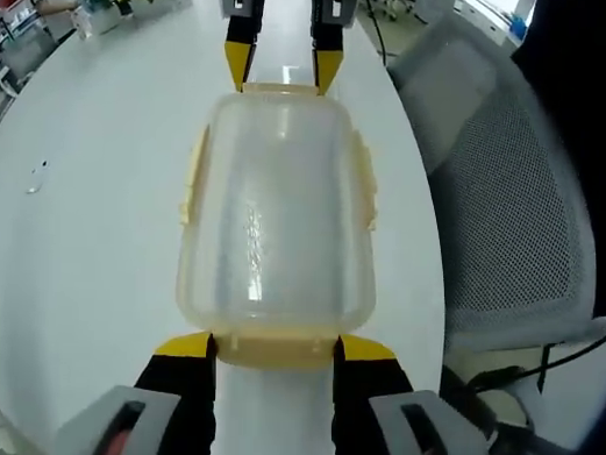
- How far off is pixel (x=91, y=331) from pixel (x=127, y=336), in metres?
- 0.055 metres.
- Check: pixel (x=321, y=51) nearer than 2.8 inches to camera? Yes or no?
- No.
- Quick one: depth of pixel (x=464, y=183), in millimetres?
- 254 millimetres.
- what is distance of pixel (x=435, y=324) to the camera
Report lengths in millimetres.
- 216 millimetres.
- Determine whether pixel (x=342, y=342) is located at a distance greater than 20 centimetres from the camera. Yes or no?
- No.
